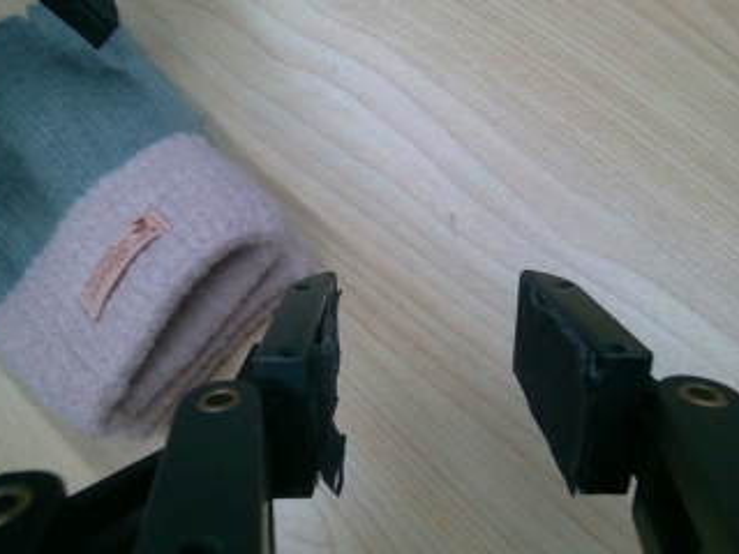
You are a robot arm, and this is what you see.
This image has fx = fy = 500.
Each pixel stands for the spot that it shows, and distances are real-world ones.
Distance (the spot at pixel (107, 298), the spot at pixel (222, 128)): 0.085 meters
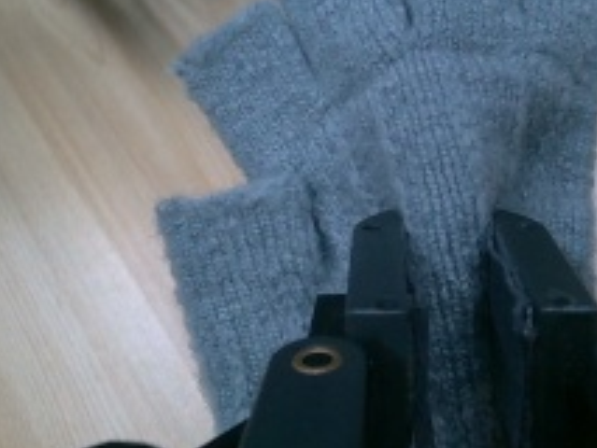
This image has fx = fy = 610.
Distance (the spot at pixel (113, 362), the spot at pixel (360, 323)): 0.197 meters
